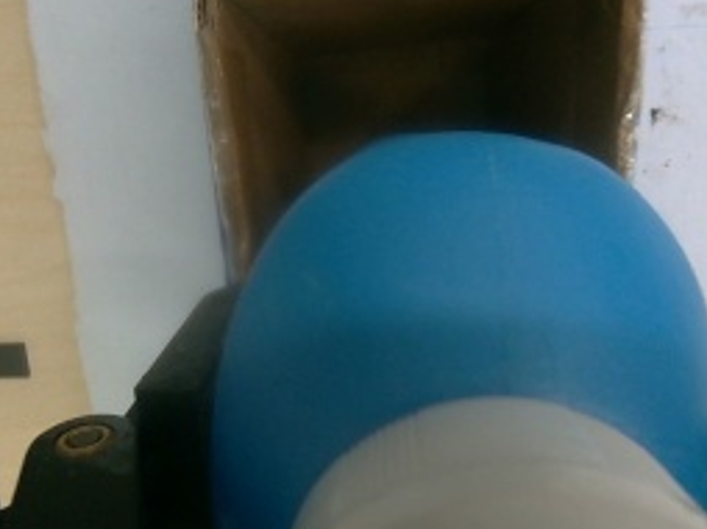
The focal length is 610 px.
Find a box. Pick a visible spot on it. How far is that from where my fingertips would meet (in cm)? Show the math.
Where the fingertips would meet: at (416, 321), depth ~ 11.4 cm
Box: at (535, 68), depth ~ 20.8 cm
Forward = object depth - fingertip depth = 20.8 - 11.4 = 9.4 cm
Right of the fingertips ~ 4.9 cm
Down from the fingertips ~ -8.1 cm
Distance = sqrt(forward**2 + right**2 + down**2) = sqrt(9.4**2 + 4.9**2 + (-8.1)**2) = 13.3 cm
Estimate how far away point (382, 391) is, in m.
0.07
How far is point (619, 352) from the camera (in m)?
0.07
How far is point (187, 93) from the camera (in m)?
0.30
